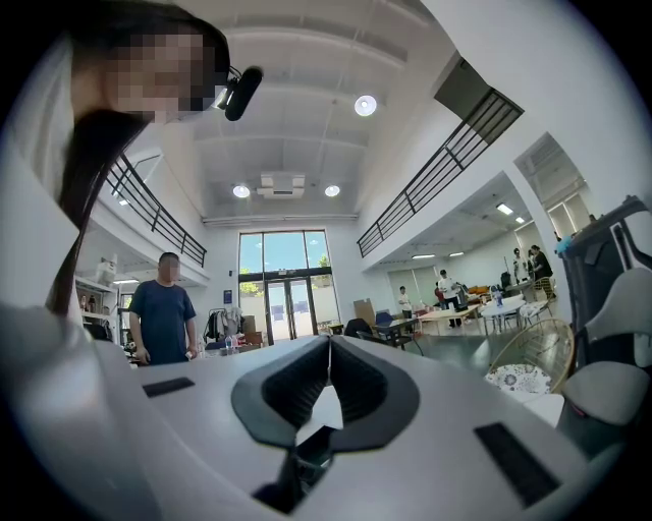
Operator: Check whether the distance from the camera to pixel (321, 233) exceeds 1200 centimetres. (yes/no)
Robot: No
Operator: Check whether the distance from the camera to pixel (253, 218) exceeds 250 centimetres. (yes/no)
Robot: Yes
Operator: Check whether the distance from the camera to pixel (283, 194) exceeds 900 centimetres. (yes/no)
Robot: No
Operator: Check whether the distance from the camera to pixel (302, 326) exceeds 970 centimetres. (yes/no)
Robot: No
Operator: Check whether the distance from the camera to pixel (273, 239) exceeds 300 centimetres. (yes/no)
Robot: Yes
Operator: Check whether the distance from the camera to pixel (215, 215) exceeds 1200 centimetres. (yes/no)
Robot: No
